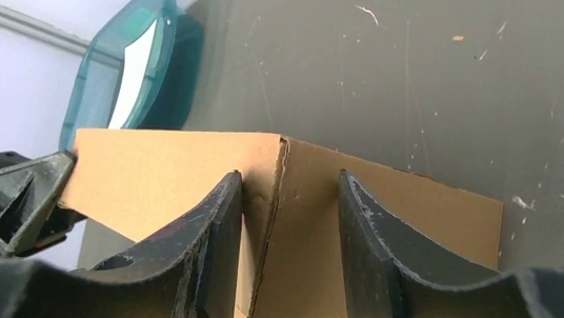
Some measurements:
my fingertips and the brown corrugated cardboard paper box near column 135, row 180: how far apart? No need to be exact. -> Around 4 in
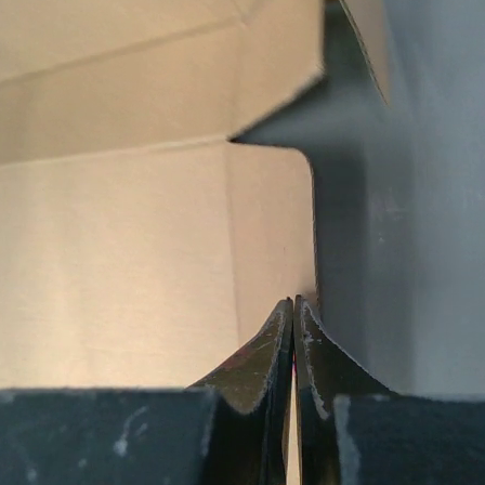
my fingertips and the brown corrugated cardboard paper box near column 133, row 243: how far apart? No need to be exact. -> Around 4 in
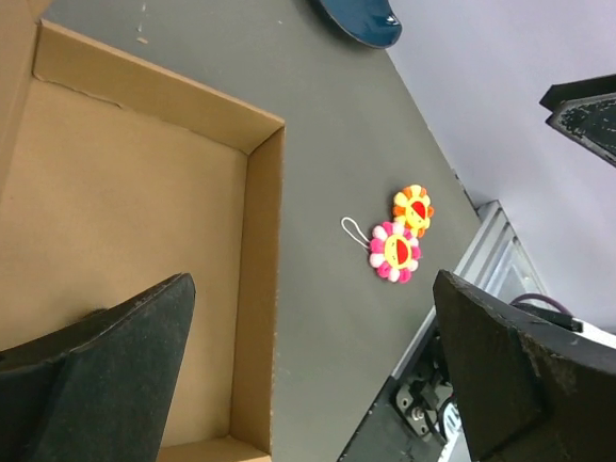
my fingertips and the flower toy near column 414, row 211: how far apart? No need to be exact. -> Around 15 in
